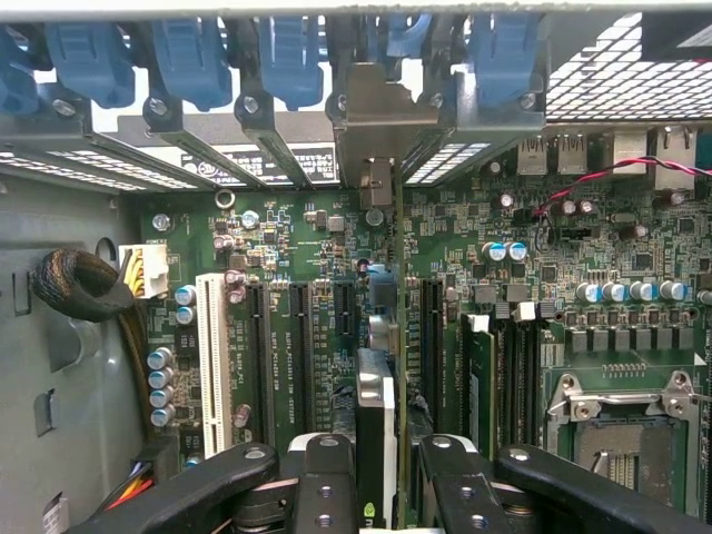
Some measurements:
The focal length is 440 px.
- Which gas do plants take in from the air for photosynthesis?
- Carbon dioxide
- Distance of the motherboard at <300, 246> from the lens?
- 207 millimetres
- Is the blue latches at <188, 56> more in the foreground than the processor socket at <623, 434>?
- yes
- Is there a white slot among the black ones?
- Yes, on the left
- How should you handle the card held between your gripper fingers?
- Gently, keeping it straight and upright
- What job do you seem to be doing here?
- Inserting or removing an expansion card
